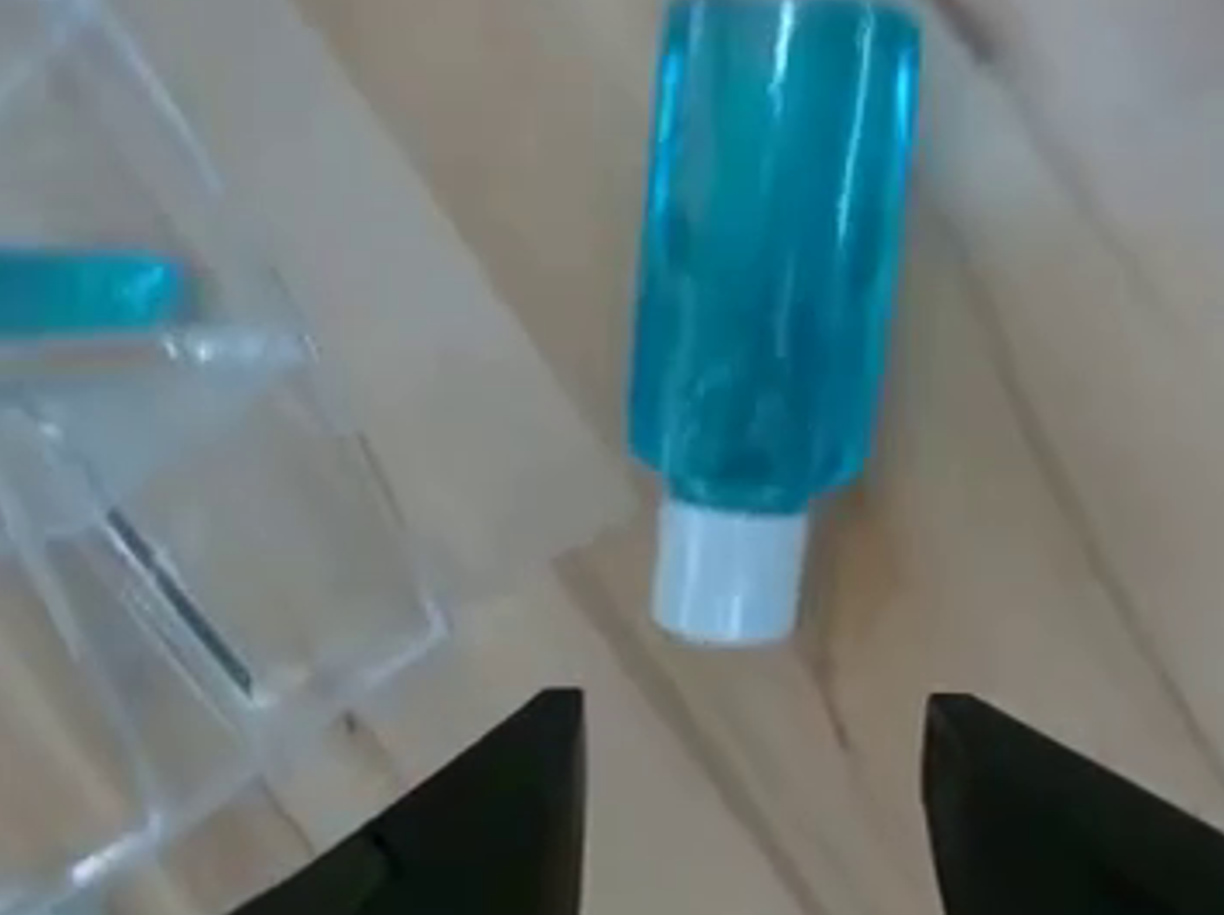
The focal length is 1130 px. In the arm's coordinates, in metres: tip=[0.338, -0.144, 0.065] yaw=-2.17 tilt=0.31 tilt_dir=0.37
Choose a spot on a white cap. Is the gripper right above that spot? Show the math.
White cap: at (729, 556)
Going straight down, the gripper lands at: (837, 576)
Gap right in the image ~ -0.013 m
Gap up in the image ~ 0.007 m
Image right, in the arm's axes = (cos(yaw), sin(yaw)) = (cos(-2.17), sin(-2.17)) = (-0.564, -0.826)
Image up, in the arm's axes = (-sin(yaw), cos(yaw)) = (0.826, -0.564)
Move = gap right * image right + gap up * image up = -0.013 * (-0.564, -0.826) + 0.007 * (0.826, -0.564) = (0.013, 0.007) m
New position = tip + move = (0.338, -0.144) + (0.013, 0.007) = (0.351, -0.137) m
Distance to move = sqrt(0.013**2 + 0.007**2) = 0.015 m
Lined up (within 0.02 m)? 0.015 < 0.02, so yes
